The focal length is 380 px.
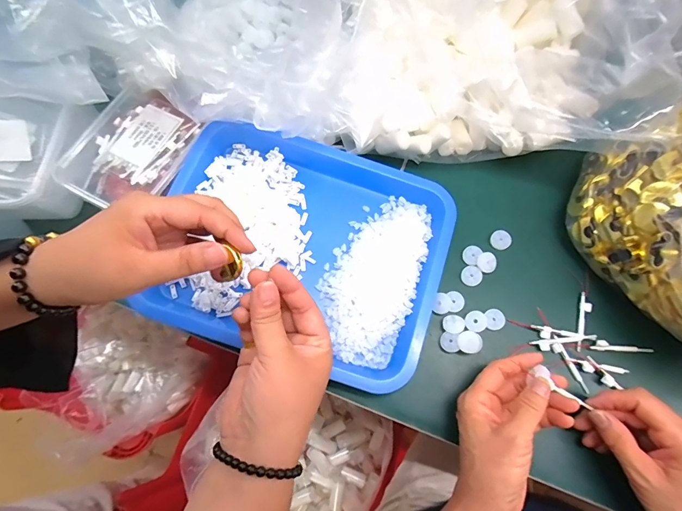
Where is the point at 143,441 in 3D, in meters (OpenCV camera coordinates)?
(-0.339, 0.320, 0.673)

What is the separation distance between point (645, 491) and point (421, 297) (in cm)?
22.6

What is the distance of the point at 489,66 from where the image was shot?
393 mm

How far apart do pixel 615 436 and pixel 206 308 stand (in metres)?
0.37

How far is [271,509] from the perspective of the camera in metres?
0.24

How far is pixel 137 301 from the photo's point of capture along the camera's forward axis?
0.36m

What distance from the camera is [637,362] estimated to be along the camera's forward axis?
35.6 centimetres

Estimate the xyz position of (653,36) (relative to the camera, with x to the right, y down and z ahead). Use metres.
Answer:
(0.246, -0.172, 0.289)

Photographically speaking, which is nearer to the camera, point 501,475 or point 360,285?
point 501,475

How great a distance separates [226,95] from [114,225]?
15.7 centimetres

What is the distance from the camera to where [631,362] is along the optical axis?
0.36 meters

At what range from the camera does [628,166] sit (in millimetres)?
336

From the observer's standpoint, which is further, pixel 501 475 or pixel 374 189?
pixel 374 189

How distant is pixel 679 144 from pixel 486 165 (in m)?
0.17

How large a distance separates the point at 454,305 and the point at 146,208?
284 mm

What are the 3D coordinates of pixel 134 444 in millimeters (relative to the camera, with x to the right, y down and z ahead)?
(-353, 325, 672)

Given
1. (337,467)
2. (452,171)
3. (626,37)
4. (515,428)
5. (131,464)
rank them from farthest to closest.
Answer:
(131,464) → (337,467) → (452,171) → (626,37) → (515,428)

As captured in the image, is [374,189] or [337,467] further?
[337,467]

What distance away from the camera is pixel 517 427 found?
0.943ft

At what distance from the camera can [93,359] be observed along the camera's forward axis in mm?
796

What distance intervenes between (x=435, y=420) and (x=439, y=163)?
275 millimetres

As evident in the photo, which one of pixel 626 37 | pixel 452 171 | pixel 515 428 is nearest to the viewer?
pixel 515 428

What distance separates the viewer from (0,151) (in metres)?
0.44
